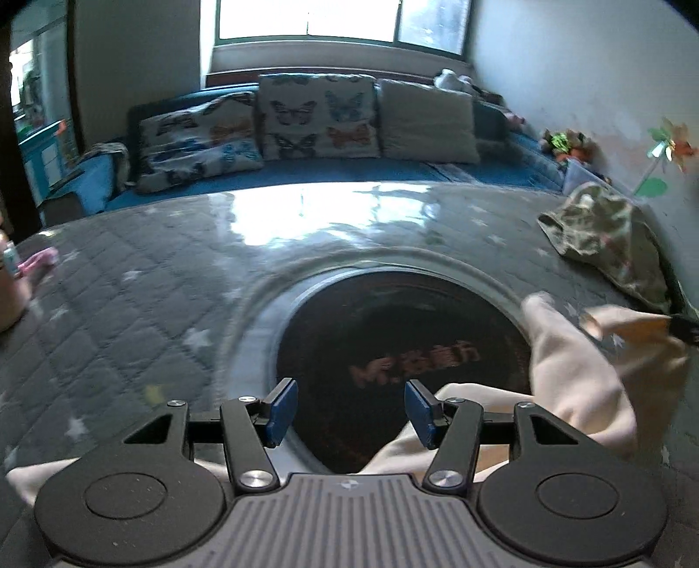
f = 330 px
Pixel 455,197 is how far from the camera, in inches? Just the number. 19.5
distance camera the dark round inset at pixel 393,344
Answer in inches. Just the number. 10.6
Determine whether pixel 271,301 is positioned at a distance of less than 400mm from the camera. yes
